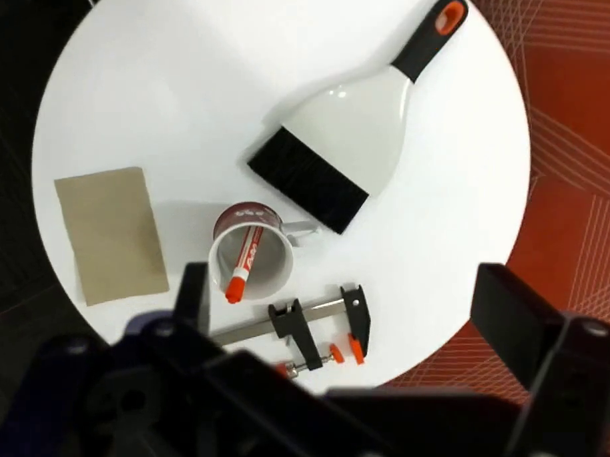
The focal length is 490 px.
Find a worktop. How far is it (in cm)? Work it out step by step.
Position in the image: (117, 117)
Edge pixels: (32, 188), (527, 188)
Size in the image = 527 - 32 = 495 px
Actual size ~ 60.7 cm
Depth = focal length * actual size / size in the image = 490 * 60.7 / 495 = 60.1 cm
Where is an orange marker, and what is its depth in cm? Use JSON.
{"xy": [245, 265], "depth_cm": 53.4}
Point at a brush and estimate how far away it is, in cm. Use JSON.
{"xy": [309, 177], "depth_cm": 58.1}
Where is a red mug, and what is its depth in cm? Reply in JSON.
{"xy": [247, 214], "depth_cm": 54.8}
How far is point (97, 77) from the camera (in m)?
0.544
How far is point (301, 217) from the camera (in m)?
0.609
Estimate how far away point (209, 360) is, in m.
0.098
